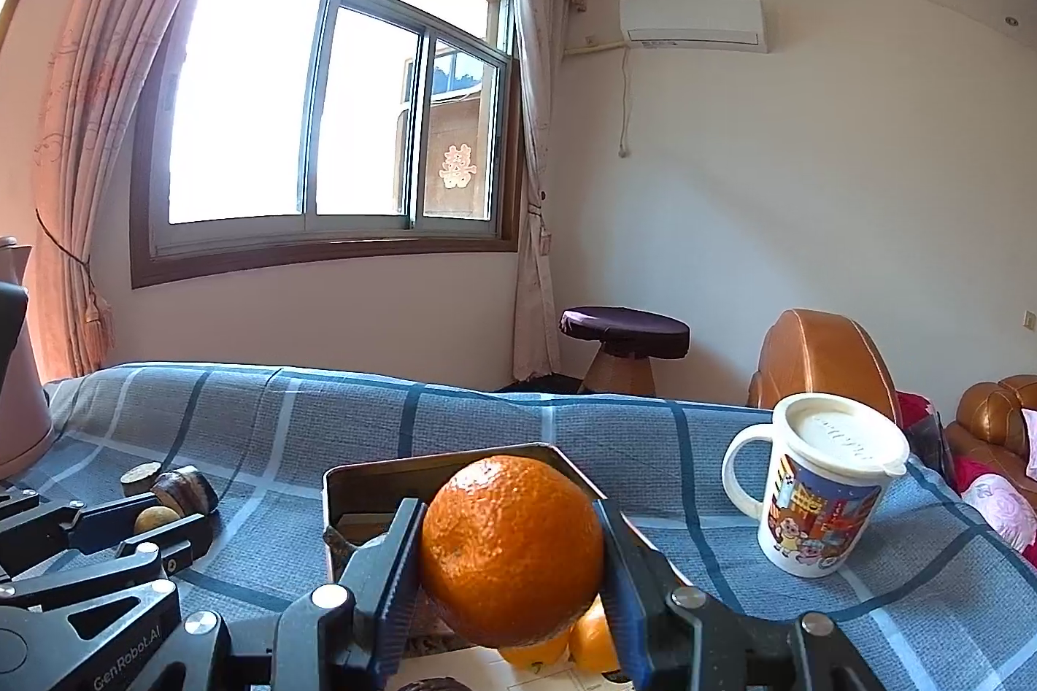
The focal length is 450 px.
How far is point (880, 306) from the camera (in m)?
1.645
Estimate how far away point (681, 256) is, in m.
2.160
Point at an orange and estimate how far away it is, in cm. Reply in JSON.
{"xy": [509, 542], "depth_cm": 8.9}
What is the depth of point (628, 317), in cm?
204.7
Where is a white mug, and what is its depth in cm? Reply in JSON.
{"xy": [838, 453], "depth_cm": 21.0}
